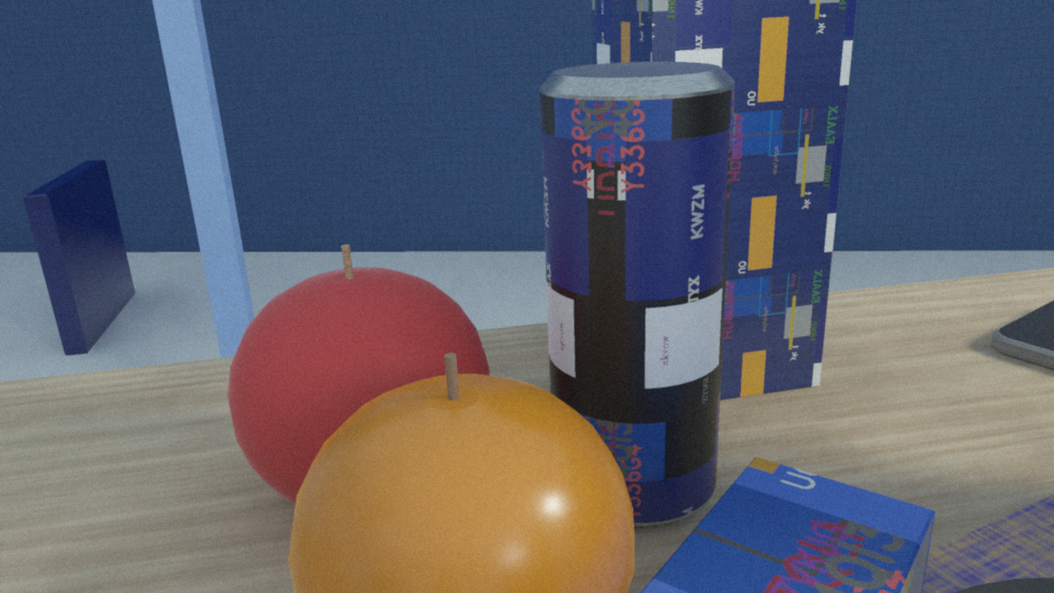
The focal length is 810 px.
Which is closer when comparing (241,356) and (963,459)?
(241,356)

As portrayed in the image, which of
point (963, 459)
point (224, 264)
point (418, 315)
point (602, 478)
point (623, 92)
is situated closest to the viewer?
point (602, 478)

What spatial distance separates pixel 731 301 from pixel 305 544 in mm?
194

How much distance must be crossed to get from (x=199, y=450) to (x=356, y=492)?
0.168 meters

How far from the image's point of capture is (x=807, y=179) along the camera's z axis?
29.6 centimetres

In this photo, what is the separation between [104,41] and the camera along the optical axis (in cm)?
248.7

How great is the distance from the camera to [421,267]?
96.61 inches

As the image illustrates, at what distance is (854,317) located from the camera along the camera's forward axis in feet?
1.295

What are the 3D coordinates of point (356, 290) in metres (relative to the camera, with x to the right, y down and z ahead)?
(-0.050, -0.002, 0.239)

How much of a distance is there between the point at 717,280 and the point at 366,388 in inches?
4.01

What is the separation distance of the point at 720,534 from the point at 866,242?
243.3 cm

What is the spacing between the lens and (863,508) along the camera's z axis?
0.652 feet

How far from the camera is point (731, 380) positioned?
31.9 cm

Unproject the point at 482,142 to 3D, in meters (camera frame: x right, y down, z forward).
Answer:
(-0.136, -0.468, 2.452)

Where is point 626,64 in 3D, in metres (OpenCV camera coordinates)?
(0.029, -0.067, 0.235)

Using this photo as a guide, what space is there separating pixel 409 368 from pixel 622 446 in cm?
6.5

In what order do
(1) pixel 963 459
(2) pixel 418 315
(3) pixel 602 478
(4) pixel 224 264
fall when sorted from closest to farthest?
(3) pixel 602 478 → (2) pixel 418 315 → (1) pixel 963 459 → (4) pixel 224 264

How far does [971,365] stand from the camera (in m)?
0.342

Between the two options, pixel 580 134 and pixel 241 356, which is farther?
pixel 241 356

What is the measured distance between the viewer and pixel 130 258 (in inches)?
105.12

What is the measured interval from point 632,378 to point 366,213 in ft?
7.983

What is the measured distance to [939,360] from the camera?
1.139 ft
